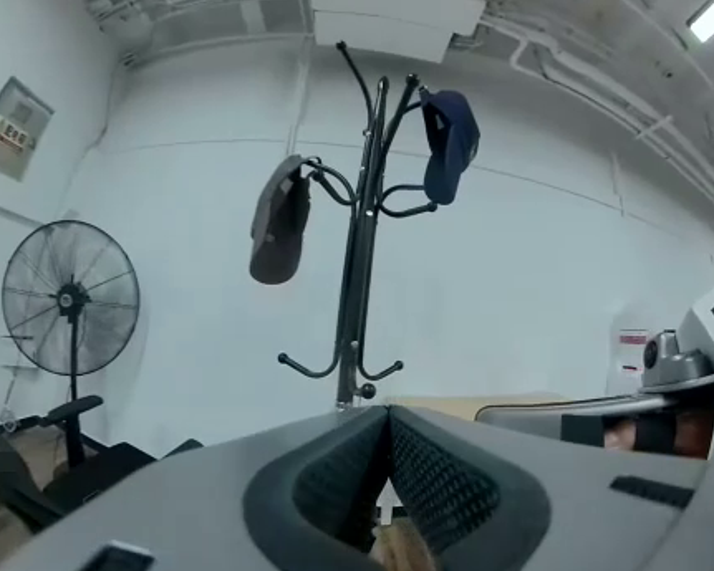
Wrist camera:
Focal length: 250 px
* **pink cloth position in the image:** no pink cloth visible
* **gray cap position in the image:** <279, 222>
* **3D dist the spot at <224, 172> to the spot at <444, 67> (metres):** 2.06
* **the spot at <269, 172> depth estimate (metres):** 1.49
